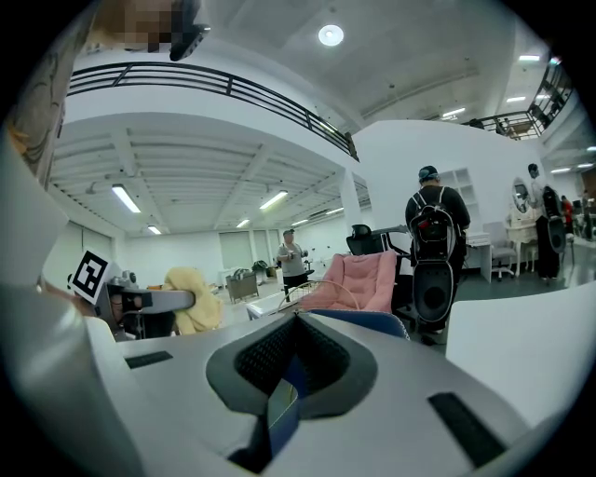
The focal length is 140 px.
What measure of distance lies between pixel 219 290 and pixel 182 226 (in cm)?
283.9

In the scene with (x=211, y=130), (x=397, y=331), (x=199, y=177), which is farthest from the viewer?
(x=199, y=177)

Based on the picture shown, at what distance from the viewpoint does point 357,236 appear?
5.087 ft

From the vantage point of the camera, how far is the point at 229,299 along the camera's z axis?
3878mm

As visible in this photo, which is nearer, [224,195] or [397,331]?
[397,331]

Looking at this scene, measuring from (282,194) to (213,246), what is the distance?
413.2 cm

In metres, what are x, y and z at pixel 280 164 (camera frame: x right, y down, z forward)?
(-0.330, -1.458, 2.435)

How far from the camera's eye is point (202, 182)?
7.730ft

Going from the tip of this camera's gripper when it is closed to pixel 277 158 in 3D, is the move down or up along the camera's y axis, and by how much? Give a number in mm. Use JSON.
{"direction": "up", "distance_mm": 1515}

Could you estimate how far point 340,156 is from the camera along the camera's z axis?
7.860 feet

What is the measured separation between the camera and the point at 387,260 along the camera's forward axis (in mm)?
1048

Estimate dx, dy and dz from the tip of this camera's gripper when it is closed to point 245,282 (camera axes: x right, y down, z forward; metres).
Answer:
(-1.488, 1.103, 3.641)

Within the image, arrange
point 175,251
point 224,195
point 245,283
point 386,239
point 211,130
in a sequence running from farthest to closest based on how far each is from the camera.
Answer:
point 175,251 → point 245,283 → point 224,195 → point 386,239 → point 211,130

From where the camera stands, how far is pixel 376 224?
292.8 centimetres

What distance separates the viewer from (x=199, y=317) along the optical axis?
17.0 centimetres

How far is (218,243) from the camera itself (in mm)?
5461

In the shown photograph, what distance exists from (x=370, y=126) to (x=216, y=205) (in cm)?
458.7

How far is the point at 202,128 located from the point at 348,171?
8.132 ft

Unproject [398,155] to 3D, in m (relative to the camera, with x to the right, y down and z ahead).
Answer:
(2.122, -1.848, 2.336)

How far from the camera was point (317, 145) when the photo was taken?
1942 mm

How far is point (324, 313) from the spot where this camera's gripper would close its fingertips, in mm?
324

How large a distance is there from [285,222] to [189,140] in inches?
183.12

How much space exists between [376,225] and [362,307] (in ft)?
7.932

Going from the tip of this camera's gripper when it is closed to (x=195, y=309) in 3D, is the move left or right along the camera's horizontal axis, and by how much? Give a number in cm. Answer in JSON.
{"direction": "left", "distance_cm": 14.6}

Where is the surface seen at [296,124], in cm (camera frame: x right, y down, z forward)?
(-2.5, -172.5, 170.8)

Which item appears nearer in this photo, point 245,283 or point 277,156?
point 277,156

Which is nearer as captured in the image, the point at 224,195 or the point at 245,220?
the point at 224,195
